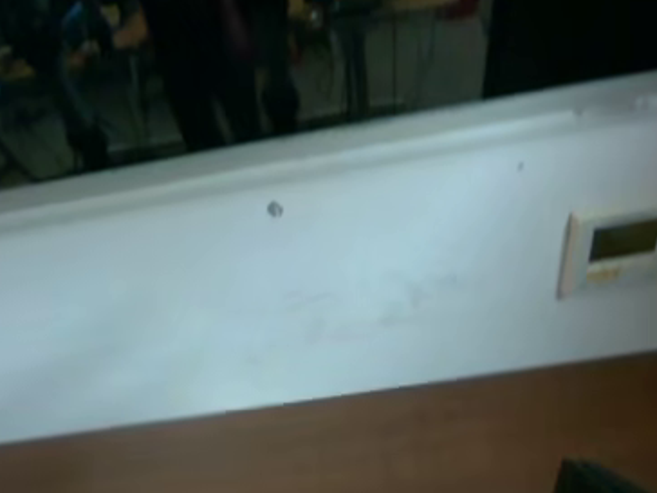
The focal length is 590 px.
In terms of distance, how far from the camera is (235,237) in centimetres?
68.2

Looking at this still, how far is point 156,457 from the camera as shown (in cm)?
80.3

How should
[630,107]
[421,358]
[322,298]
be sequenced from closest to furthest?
[630,107] < [322,298] < [421,358]

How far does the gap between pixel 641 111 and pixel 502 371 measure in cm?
39.7

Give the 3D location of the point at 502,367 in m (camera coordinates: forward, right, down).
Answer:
(0.859, 0.248, 0.175)

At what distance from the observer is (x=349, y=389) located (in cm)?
85.5

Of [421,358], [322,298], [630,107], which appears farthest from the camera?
[421,358]

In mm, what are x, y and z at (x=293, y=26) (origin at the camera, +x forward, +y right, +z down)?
(614, -38, -227)

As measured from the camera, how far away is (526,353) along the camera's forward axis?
845 millimetres

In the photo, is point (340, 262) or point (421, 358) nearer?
point (340, 262)

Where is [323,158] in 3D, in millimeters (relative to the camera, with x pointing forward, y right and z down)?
(637, -6, -94)

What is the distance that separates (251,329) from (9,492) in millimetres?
423

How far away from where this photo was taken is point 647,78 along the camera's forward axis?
68.0 cm

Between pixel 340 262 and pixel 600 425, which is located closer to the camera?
pixel 340 262

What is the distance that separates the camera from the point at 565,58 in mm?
667

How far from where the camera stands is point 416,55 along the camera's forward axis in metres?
0.645

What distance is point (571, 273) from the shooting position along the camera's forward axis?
762 mm

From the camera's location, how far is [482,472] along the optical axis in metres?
0.739

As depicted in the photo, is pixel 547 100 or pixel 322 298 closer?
pixel 547 100

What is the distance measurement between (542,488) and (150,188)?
22.89 inches

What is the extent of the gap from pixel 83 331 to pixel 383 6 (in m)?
0.536

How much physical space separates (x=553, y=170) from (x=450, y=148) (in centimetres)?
12.4

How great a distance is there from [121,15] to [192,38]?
0.073 meters
